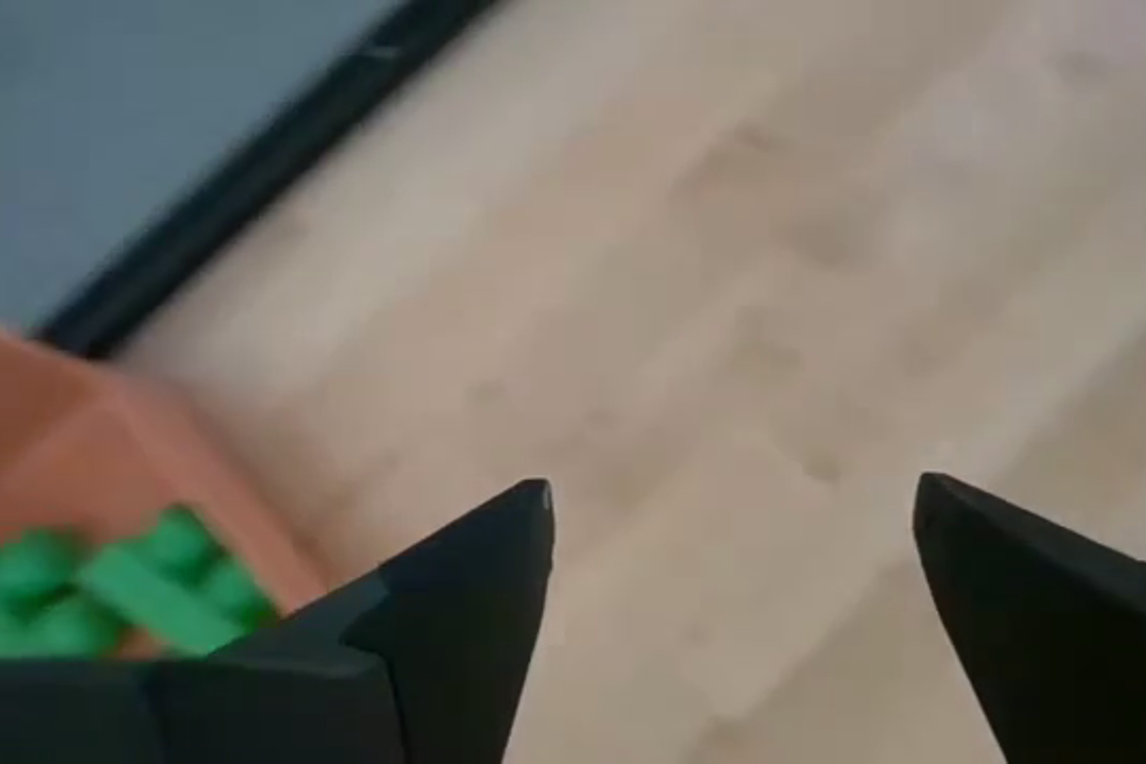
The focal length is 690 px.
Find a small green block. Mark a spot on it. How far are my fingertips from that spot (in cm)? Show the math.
Where the fingertips would meet: at (735, 508), depth ~ 11.0 cm
Small green block: at (179, 542), depth ~ 26.3 cm
Ahead = object depth - fingertip depth = 26.3 - 11.0 = 15.3 cm
Right of the fingertips ~ -20.1 cm
Down from the fingertips ~ 4.1 cm
Total distance = sqrt(ahead**2 + right**2 + down**2) = sqrt(15.3**2 + (-20.1)**2 + 4.1**2) = 25.6 cm
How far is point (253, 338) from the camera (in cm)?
29.8
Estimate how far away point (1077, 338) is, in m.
0.304
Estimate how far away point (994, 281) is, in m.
0.304
